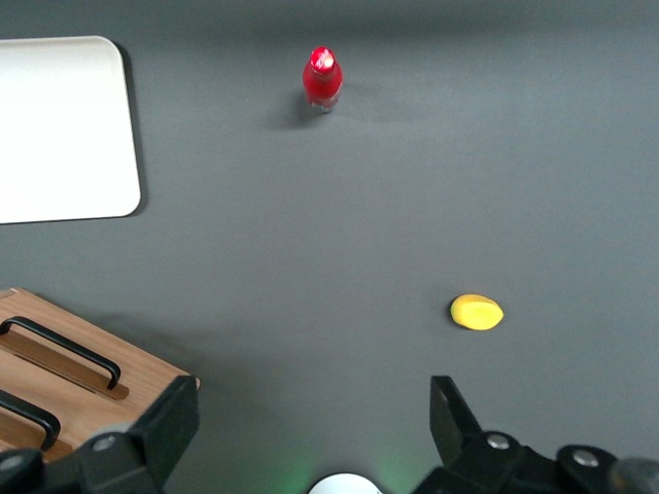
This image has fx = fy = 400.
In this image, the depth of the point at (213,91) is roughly 62.4 cm.
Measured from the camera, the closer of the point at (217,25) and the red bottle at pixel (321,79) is the red bottle at pixel (321,79).
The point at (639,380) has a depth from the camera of 72.7 cm.
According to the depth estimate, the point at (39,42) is 60.1 cm from the camera.
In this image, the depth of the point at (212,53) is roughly 61.5 cm.
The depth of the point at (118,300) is 66.5 cm.
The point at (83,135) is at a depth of 62.3 cm.
